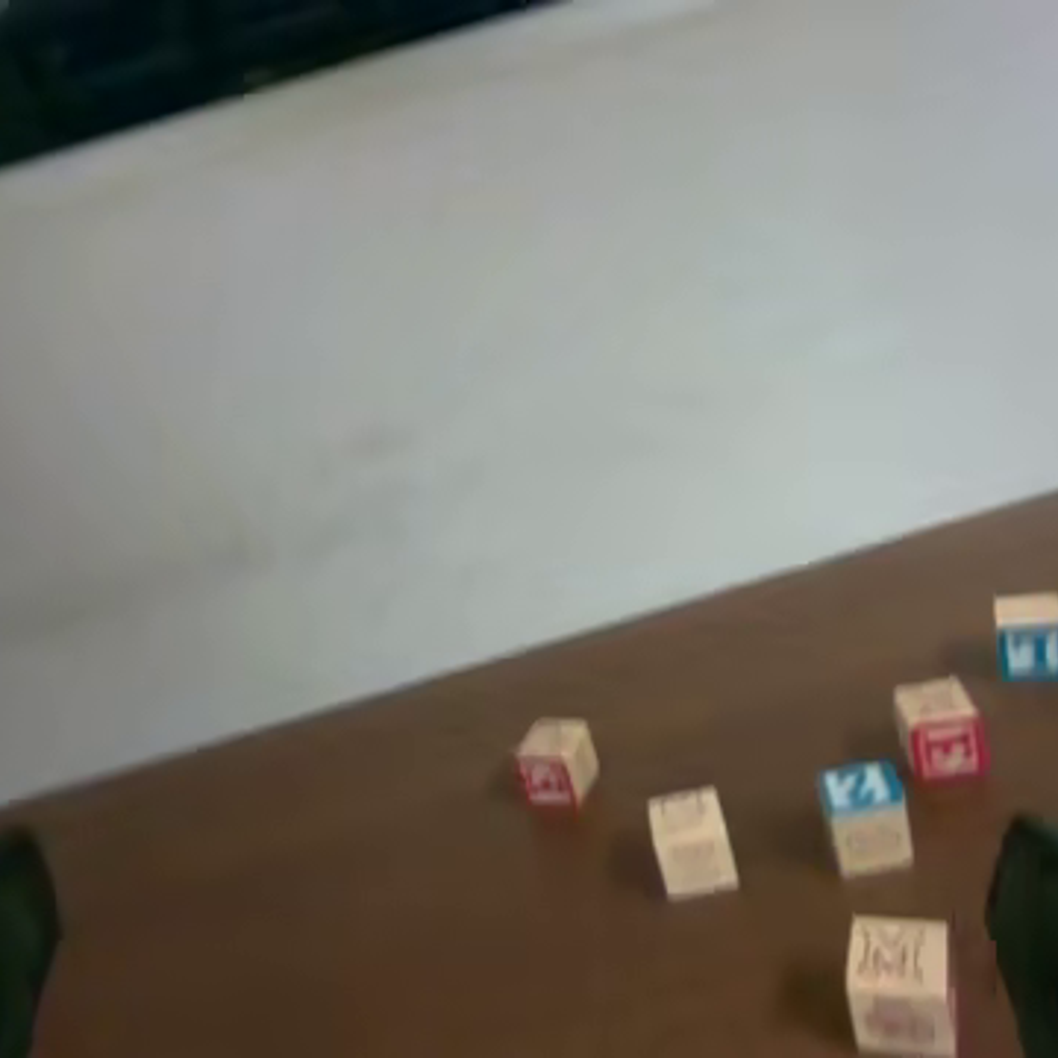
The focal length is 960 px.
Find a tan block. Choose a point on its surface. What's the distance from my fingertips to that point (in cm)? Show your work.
Where the fingertips would meet: at (517, 869), depth ≈ 9.5 cm
Tan block: at (900, 985), depth ≈ 30.1 cm
Forward = object depth − fingertip depth = 30.1 − 9.5 = 20.6 cm
Right of the fingertips ≈ 11.9 cm
Down from the fingertips ≈ 11.0 cm
Total distance = √(forward² + right² + down²) = √(20.6² + 11.9² + 11.0²) = 26.2 cm
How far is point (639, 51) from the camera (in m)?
0.550
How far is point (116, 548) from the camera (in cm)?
61.0
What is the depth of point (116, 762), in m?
0.658
